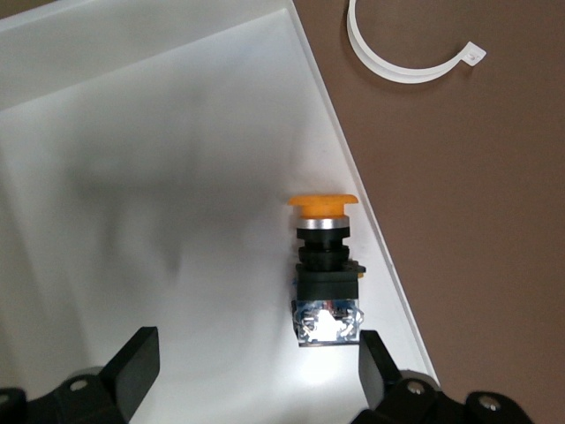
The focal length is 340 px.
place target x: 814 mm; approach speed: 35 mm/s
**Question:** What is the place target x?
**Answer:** The place target x is 814 mm.

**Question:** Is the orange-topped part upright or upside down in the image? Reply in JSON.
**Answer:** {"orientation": "upright"}

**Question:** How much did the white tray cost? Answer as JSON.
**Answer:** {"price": null, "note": "can't tell from the photo"}

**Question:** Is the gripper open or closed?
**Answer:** The gripper is open.

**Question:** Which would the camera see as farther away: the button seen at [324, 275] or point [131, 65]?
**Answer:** point [131, 65]

